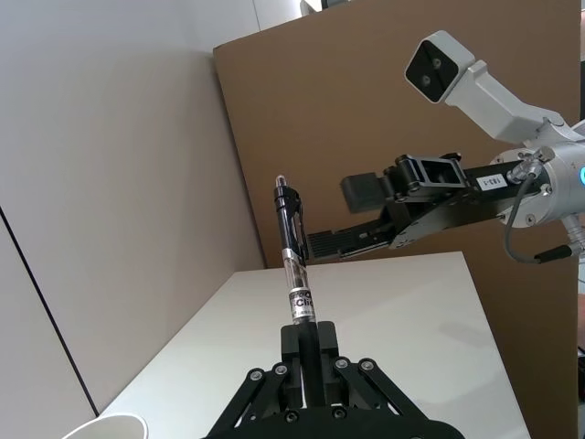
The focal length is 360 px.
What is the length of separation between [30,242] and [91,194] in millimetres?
112

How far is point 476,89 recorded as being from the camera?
28.7cm

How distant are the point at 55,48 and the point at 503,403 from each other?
2.315 feet

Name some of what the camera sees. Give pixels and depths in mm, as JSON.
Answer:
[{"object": "brown board", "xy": [365, 110], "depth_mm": 750}]

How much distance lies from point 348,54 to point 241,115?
0.28 m

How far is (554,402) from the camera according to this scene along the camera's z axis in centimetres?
79.8

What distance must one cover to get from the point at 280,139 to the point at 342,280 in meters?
0.35

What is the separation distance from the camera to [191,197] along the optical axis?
740mm

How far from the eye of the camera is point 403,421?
118mm

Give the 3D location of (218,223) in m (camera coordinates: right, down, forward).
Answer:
(-0.172, 0.023, 0.823)

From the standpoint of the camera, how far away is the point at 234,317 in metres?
0.67

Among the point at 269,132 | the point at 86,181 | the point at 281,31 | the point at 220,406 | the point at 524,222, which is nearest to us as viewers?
the point at 524,222

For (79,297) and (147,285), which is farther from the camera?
(147,285)

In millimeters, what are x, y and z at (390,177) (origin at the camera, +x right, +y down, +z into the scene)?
(48, -18, 179)

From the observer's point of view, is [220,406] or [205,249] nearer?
[220,406]

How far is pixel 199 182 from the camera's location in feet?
2.53

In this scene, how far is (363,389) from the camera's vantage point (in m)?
0.14

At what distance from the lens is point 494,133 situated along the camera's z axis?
29.4 centimetres
